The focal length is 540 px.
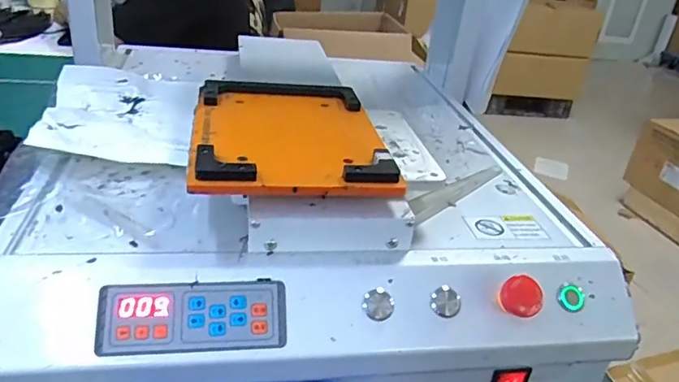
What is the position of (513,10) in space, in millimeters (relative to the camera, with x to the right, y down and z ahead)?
(226, -234, 704)

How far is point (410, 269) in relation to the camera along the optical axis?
0.387 metres

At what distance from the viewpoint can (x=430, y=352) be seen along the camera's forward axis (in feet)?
1.234

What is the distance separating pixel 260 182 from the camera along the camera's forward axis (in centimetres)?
36.9

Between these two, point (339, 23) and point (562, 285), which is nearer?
point (562, 285)

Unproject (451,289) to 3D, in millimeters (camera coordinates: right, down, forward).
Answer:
(80, 71, 390)

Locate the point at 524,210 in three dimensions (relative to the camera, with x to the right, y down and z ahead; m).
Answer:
(0.165, 0.017, 0.483)

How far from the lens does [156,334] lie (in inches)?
13.31

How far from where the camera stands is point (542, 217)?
1.561 feet

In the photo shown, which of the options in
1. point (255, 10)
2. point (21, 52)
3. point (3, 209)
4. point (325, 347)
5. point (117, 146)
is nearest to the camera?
point (325, 347)

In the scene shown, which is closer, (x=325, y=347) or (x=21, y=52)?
(x=325, y=347)

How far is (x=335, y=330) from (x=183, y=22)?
1234 millimetres

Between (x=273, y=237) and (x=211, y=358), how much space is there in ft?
0.291

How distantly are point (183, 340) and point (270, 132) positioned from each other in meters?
0.184

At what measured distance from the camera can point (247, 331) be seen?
13.75 inches

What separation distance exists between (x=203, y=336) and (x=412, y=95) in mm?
503

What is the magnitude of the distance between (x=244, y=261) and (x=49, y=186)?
182 mm

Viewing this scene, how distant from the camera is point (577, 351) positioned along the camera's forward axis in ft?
1.318

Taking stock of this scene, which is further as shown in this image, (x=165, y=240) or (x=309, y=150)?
(x=309, y=150)

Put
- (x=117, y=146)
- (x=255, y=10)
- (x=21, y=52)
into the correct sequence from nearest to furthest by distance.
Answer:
(x=117, y=146), (x=21, y=52), (x=255, y=10)

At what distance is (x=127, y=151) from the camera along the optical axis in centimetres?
46.7

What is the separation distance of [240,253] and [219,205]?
0.067 m

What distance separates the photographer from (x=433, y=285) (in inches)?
15.31
